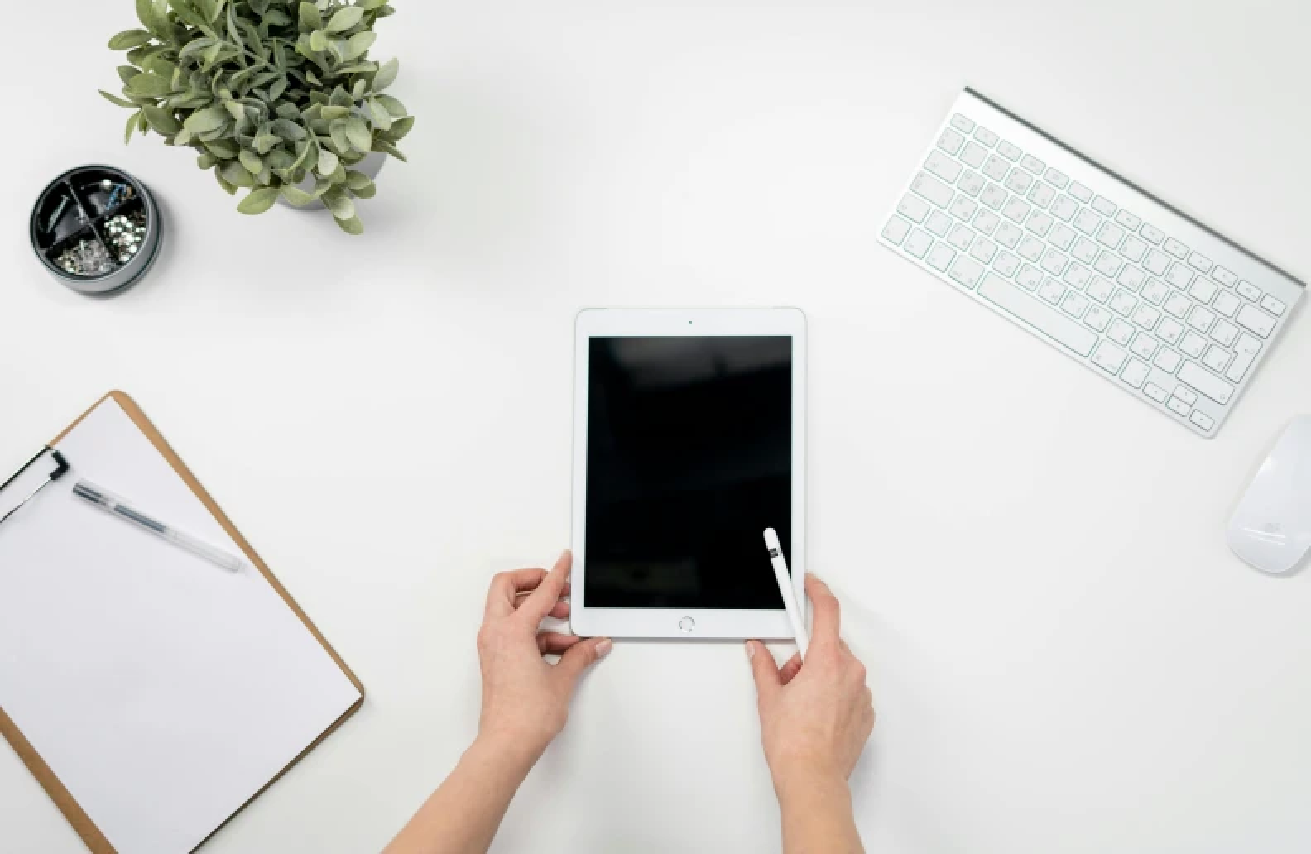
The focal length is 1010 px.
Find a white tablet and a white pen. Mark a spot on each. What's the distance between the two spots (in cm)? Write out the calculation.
White tablet: at (687, 469), depth ≈ 73.7 cm
White pen: at (153, 525), depth ≈ 74.6 cm
Offset in the image plane ≈ 39.5 cm
Depth offset = 74.6 - 73.7 = 0.9 cm
Distance = √(offset in the image plane² + depth offset²) = √(39.5² + 0.9²) = 39.5 cm
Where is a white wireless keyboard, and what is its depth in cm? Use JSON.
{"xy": [1090, 265], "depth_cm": 74.4}
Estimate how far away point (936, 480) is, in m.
0.742
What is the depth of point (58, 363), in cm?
76.7
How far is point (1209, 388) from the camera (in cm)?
73.5
